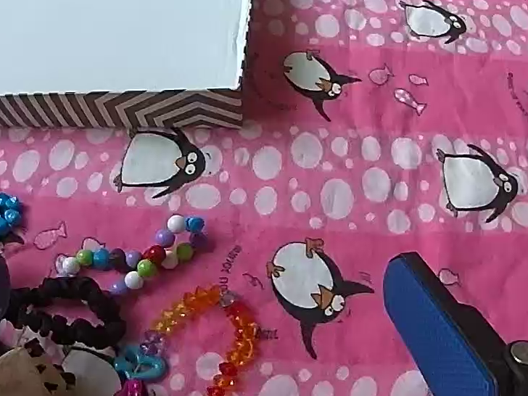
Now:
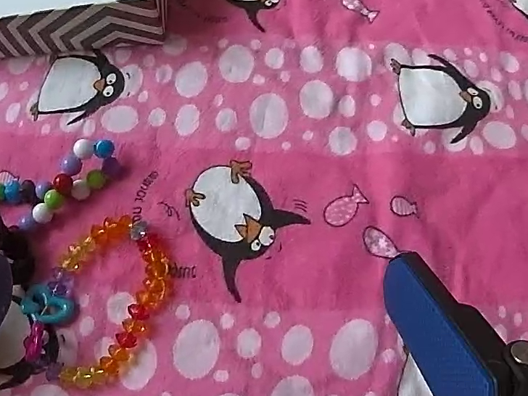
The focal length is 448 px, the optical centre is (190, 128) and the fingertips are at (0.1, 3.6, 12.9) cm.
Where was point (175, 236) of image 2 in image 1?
[259, 304]
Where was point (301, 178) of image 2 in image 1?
[365, 254]
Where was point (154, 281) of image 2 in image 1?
[243, 343]
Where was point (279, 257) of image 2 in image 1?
[348, 320]
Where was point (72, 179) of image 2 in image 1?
[165, 251]
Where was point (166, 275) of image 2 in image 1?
[253, 338]
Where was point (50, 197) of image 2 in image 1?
[143, 266]
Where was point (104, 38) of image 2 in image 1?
[186, 120]
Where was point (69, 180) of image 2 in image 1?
[162, 251]
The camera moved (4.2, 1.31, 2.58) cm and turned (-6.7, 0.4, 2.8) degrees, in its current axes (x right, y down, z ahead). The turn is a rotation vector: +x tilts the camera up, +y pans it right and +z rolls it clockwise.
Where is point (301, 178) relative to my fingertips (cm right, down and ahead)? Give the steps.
Match in image 1: (365, 254)
Lens distortion: too large to triangulate
Depth by eye ≈ 19.0 cm
Right of the camera = (x - centre x) · depth / focal length = (301 - 190) · 19.0 / 448 = 4.7 cm
Down from the camera = (y - centre y) · depth / focal length = (178 - 128) · 19.0 / 448 = 2.1 cm
Offset = (right, down, depth) - fingertips = (4.7, 2.1, 19.0) - (0.1, 3.6, 12.9) = (4.6, -1.5, 6.1) cm
Between the fingers? no
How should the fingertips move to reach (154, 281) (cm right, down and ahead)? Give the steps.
Match in image 1: (243, 343)
Lens distortion: too large to triangulate
Depth by eye ≈ 17.5 cm
Right of the camera ≈ -1.5 cm
Down from the camera ≈ 6.2 cm
Offset = (right, down, depth) - fingertips = (-1.5, 6.2, 17.5) - (0.1, 3.6, 12.9) = (-1.6, 2.6, 4.6) cm
Between the fingers? no
